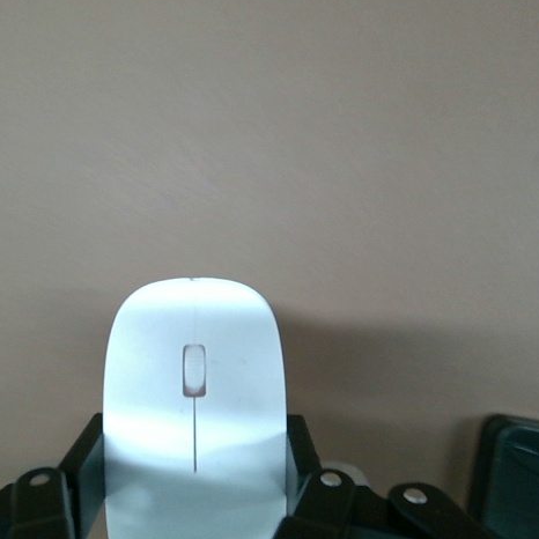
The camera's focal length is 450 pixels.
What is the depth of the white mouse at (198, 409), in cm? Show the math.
Actual span ~ 5.6 cm
Opposite edges: (103, 409), (285, 409)
Apparent span = 285 - 103 = 182 px
Distance from the camera = focal length * actual span / apparent span = 450 * 5.6 / 182 = 13.8 cm
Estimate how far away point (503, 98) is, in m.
0.208
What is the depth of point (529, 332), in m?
0.212
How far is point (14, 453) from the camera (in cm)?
22.5
